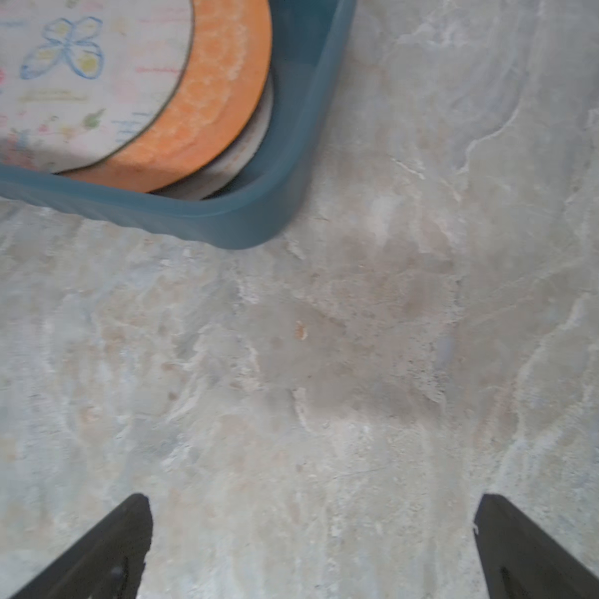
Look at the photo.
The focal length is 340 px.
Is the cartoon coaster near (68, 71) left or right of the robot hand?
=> Should be left.
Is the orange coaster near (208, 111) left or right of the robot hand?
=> Should be left.
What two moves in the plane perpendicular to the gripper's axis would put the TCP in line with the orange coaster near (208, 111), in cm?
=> It's 7.1cm left and 10.0cm up.
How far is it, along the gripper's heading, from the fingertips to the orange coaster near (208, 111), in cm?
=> 18.7cm.
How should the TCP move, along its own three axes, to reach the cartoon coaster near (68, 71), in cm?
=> You'd move 17.5cm left, 12.4cm up and 21.6cm forward.
